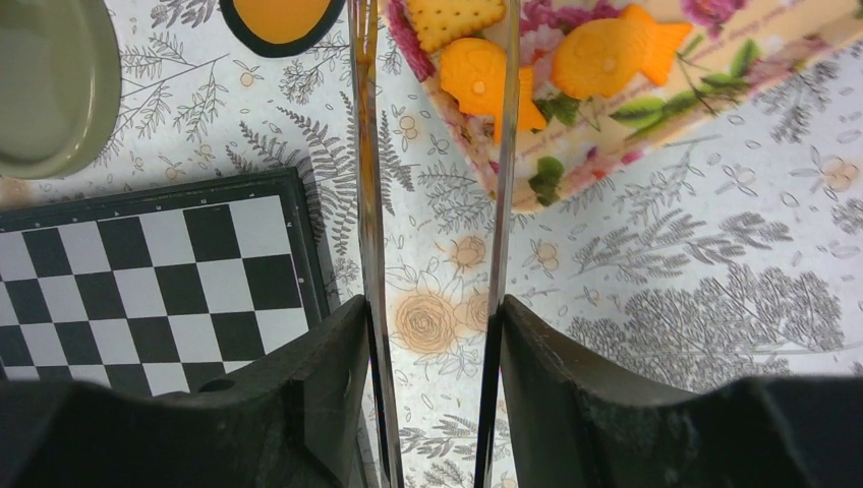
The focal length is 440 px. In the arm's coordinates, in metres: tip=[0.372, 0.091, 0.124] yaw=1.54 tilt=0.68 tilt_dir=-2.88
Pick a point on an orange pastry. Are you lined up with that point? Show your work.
Orange pastry: pixel (616, 48)
Going straight down, the gripper lands at: (481, 236)
Gap right in the image ~ 0.064 m
Gap up in the image ~ 0.096 m
Image right, in the arm's axes = (cos(yaw), sin(yaw)) = (cos(1.54), sin(1.54)) = (0.031, 1.000)
Image up, in the arm's axes = (-sin(yaw), cos(yaw)) = (-1.000, 0.031)
Move = gap right * image right + gap up * image up = 0.064 * (0.031, 1.000) + 0.096 * (-1.000, 0.031) = (-0.094, 0.067) m
Goal = tip + move = (0.372, 0.091) + (-0.094, 0.067) = (0.278, 0.158) m
Length of the move = sqrt((-0.094)**2 + 0.067**2) = 0.115 m
Lined up (within 0.02 m)? 0.115 >= 0.02, so no
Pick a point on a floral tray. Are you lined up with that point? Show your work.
Floral tray: pixel (753, 41)
Going straight down, the gripper lands at: (481, 236)
Gap right in the image ~ 0.127 m
Gap up in the image ~ 0.099 m
Image right, in the arm's axes = (cos(yaw), sin(yaw)) = (cos(1.54), sin(1.54)) = (0.031, 1.000)
Image up, in the arm's axes = (-sin(yaw), cos(yaw)) = (-1.000, 0.031)
Move = gap right * image right + gap up * image up = 0.127 * (0.031, 1.000) + 0.099 * (-1.000, 0.031) = (-0.095, 0.130) m
Goal = tip + move = (0.372, 0.091) + (-0.095, 0.130) = (0.277, 0.221) m
Length of the move = sqrt((-0.095)**2 + 0.130**2) = 0.161 m
Lined up (within 0.02 m)? 0.161 >= 0.02, so no
